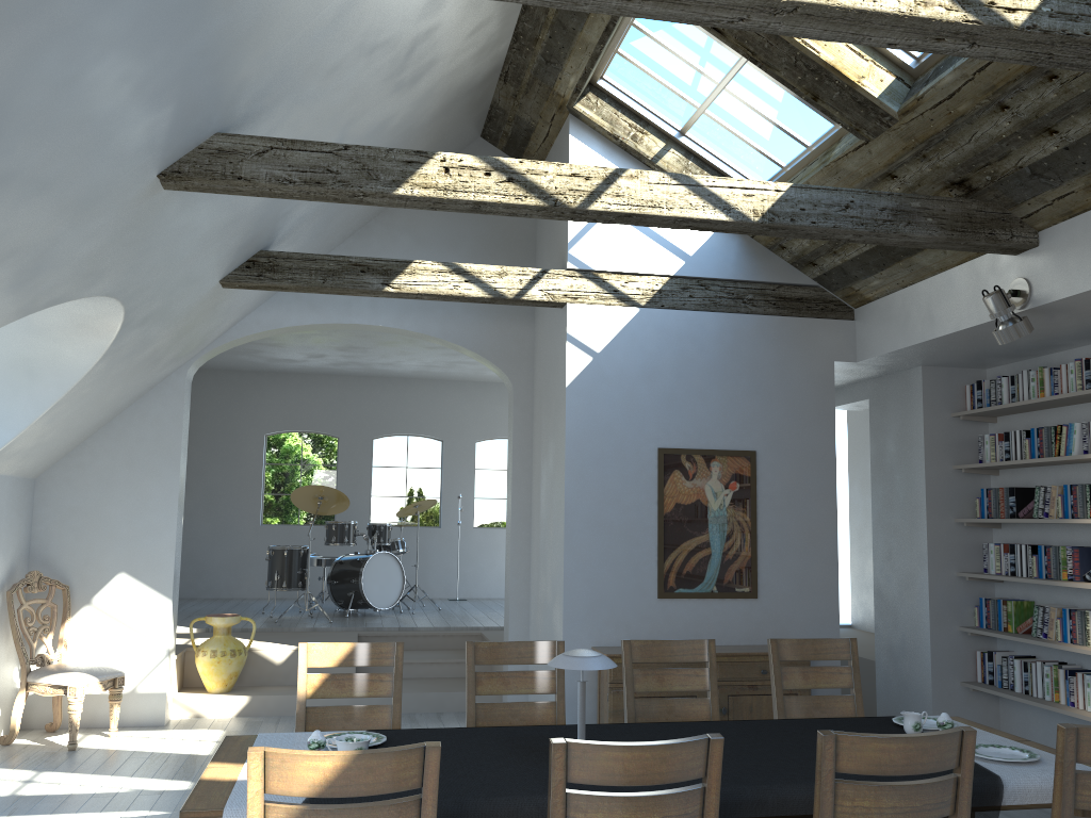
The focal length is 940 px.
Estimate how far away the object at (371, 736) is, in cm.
344.6
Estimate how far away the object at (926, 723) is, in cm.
390.3
